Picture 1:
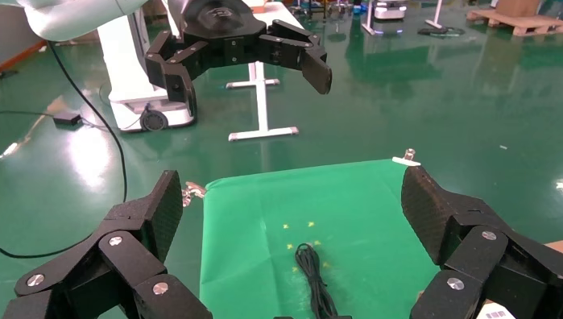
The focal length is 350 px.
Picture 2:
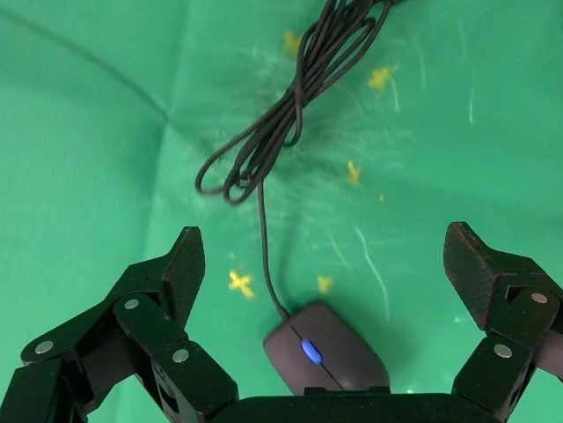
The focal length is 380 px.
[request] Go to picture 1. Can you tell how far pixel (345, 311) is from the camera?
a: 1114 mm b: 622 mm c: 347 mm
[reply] b
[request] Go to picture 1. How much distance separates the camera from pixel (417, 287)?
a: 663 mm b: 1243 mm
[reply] a
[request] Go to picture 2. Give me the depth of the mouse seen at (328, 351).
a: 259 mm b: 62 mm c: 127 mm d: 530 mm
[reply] a
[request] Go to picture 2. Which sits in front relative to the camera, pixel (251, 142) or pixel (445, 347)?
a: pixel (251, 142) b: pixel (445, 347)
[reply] a
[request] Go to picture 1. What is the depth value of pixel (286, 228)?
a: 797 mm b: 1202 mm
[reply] a
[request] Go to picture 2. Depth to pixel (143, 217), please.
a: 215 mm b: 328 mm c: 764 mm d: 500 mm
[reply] a
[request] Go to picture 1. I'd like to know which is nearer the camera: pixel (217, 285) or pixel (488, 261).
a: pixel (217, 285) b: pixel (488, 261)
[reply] b
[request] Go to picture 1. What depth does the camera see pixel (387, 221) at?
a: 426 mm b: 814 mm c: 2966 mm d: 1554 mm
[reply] b
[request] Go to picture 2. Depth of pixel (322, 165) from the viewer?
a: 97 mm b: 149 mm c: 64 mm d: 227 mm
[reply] d
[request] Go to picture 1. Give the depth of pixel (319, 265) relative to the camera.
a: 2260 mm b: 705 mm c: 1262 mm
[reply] b
